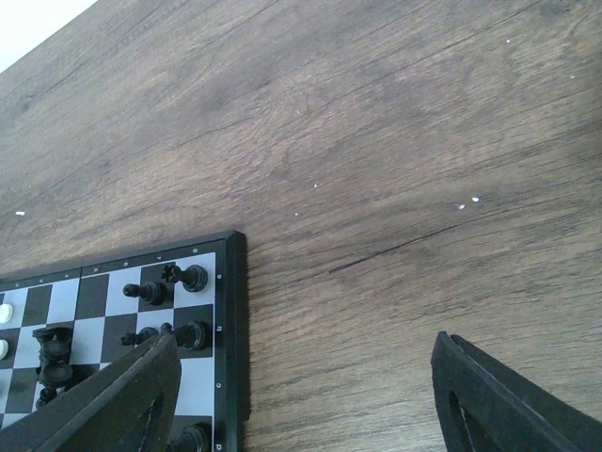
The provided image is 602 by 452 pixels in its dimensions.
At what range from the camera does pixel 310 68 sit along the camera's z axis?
0.269 metres

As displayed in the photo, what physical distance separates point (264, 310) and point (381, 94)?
158mm

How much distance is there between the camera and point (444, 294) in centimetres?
19.1

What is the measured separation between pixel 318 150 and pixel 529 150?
0.122 meters

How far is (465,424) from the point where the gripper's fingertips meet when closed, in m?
0.039

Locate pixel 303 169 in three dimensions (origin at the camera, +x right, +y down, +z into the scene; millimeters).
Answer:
(3, -38, 247)

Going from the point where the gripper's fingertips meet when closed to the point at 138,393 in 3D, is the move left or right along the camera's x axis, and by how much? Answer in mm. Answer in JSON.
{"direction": "left", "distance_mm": 34}

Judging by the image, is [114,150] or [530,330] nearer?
[530,330]

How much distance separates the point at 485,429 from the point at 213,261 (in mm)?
190

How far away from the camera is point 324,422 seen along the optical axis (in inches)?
7.79

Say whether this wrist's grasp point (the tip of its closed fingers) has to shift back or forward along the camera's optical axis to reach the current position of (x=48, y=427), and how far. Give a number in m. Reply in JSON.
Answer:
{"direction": "back", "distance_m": 0.041}

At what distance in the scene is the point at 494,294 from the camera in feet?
0.595

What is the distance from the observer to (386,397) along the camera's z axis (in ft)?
0.619

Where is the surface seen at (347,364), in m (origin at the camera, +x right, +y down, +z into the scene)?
(0.027, 0.076, 0.201)

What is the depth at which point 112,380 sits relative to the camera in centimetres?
6.7

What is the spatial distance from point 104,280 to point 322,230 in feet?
0.558

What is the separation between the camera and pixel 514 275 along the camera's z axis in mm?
180

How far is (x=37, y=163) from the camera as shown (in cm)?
38.7

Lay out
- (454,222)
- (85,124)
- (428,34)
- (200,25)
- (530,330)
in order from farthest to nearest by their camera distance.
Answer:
(85,124)
(200,25)
(428,34)
(454,222)
(530,330)

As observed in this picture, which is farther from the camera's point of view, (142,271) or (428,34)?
(142,271)

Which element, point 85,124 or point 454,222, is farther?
point 85,124

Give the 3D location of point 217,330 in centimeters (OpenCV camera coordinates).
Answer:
(-4.9, 6.3, 22.1)

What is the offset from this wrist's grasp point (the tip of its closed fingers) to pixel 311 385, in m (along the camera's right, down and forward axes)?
(0.006, 0.055, 0.111)

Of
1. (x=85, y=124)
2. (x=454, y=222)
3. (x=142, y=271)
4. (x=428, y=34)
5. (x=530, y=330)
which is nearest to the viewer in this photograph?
(x=530, y=330)

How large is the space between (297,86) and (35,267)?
29.2cm

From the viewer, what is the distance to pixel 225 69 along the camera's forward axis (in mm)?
306

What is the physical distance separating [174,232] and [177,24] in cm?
21.4
